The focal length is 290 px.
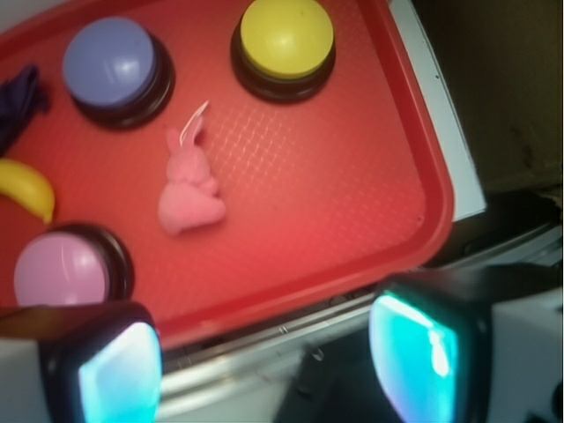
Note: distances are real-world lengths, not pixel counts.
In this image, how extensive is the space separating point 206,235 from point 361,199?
130 mm

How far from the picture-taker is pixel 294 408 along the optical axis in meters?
0.20

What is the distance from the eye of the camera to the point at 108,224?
0.752 ft

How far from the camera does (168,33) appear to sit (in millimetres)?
241

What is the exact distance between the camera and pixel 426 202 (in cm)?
24.4

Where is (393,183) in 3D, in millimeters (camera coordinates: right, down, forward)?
(106, -27, 244)

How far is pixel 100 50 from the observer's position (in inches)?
7.98

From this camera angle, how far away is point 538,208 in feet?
0.85

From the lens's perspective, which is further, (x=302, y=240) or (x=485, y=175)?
(x=485, y=175)

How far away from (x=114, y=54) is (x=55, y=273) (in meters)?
0.16

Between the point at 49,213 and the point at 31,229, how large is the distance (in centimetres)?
2.7

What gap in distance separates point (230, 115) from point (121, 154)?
9.5 centimetres

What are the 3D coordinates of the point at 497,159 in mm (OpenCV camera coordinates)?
(228, -56, 273)

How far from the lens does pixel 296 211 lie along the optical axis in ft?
0.78

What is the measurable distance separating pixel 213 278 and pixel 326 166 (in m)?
0.13

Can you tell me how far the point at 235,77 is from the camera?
0.24 m

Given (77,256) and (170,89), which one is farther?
(170,89)

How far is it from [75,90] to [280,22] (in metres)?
0.16

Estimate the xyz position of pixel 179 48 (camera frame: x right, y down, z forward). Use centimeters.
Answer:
(-7.5, -14.2, 24.1)

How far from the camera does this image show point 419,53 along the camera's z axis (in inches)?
10.02
